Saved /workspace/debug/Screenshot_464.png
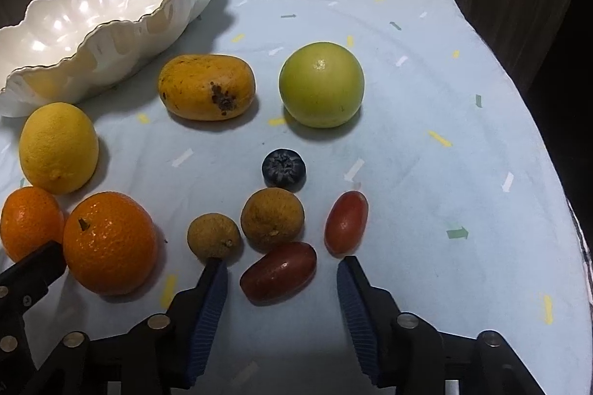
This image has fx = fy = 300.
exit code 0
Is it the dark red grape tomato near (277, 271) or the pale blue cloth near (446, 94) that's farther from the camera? The pale blue cloth.
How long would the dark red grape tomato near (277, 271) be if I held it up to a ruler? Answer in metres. 0.034m.
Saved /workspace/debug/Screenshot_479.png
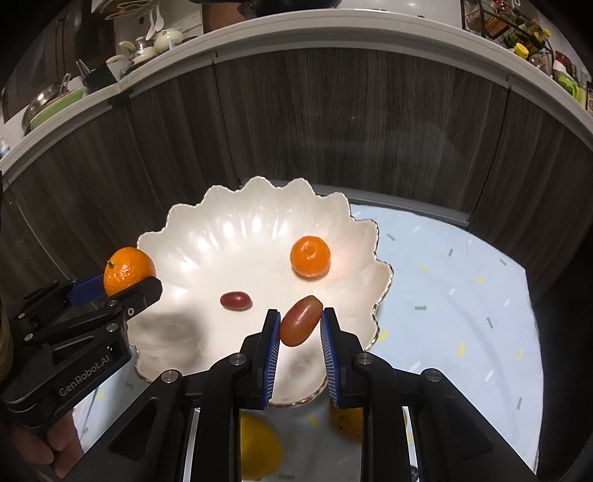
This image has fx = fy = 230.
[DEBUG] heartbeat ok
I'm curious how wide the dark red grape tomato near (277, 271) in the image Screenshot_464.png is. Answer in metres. 0.020m.
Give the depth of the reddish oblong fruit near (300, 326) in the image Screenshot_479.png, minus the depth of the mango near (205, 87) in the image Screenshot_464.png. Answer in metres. -0.040m.
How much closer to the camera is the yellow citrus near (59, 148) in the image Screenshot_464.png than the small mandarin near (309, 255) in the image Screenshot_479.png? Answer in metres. 0.116m.
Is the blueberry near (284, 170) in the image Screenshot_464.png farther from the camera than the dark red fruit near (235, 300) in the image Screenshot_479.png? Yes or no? No.
